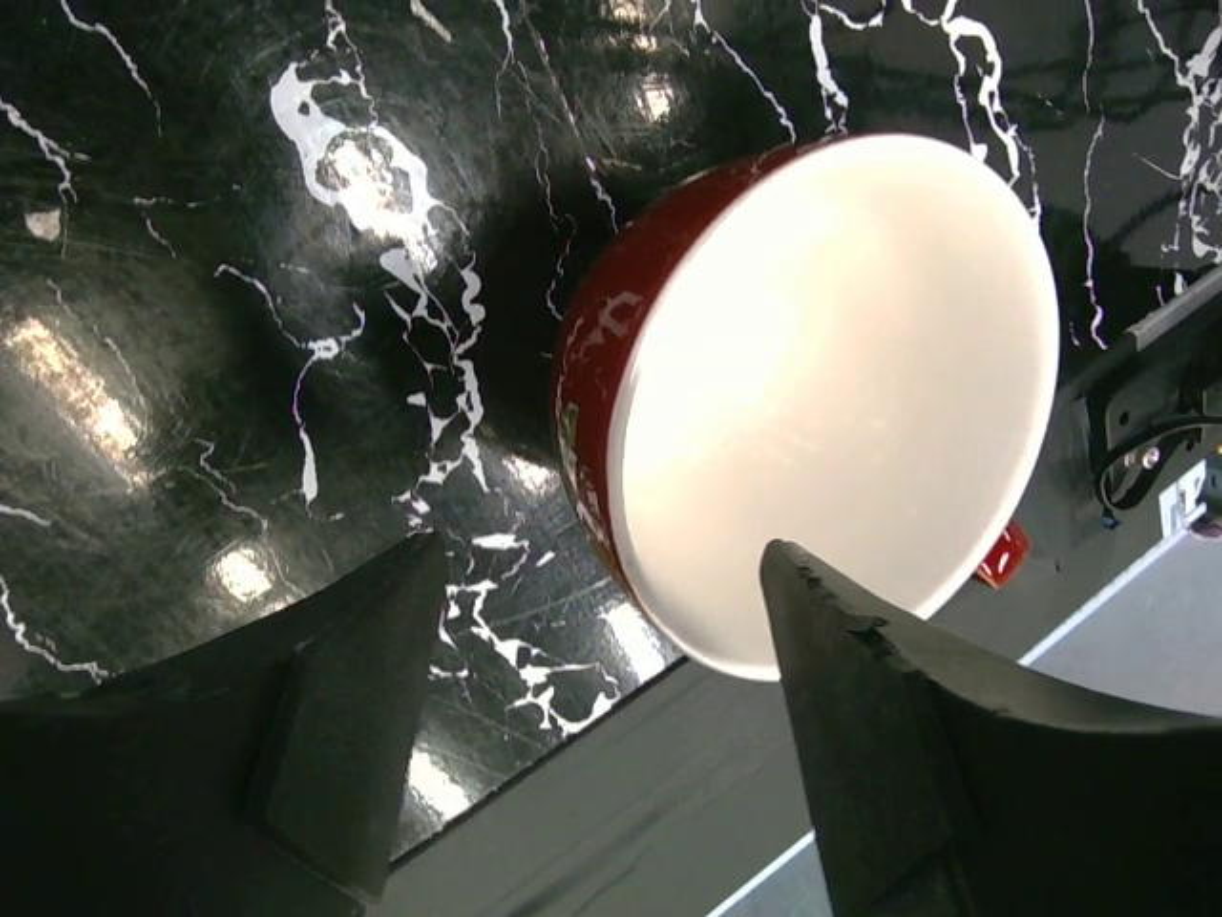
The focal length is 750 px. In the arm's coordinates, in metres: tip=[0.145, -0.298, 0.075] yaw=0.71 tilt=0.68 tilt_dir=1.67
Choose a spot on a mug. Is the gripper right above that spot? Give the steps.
Mug: pixel (850, 344)
Where the gripper would land: (603, 562)
Gap right in the image ≈ 0.077 m
Gap up in the image ≈ 0.036 m
Image right, in the arm's axes = (cos(yaw), sin(yaw)) = (cos(0.71), sin(0.71)) = (0.758, 0.652)
Image up, in the arm's axes = (-sin(yaw), cos(yaw)) = (-0.652, 0.758)
Move = gap right × image right + gap up × image up = 0.077 × (0.758, 0.652) + 0.036 × (-0.652, 0.758) = (0.035, 0.077) m
Target = tip + move = (0.145, -0.298) + (0.035, 0.077) = (0.180, -0.221) m
Distance to move = √(0.035² + 0.077²) = 0.085 m
Lined up (within 0.02 m)? 0.085 ≥ 0.02, so no
